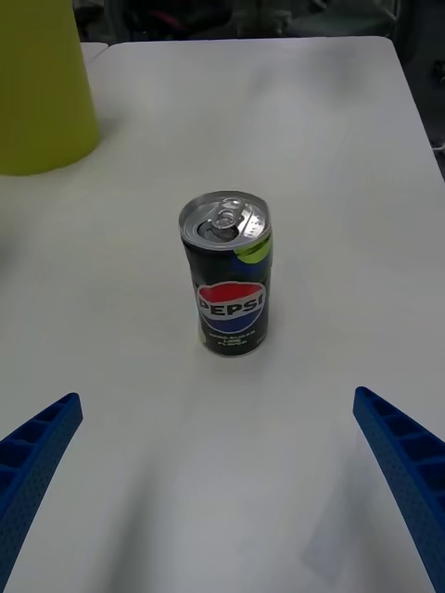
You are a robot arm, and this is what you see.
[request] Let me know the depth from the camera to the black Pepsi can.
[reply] 194 millimeters
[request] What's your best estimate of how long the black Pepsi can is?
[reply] 111 millimeters
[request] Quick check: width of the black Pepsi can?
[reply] 46 millimeters
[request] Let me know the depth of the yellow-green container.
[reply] 417 millimeters
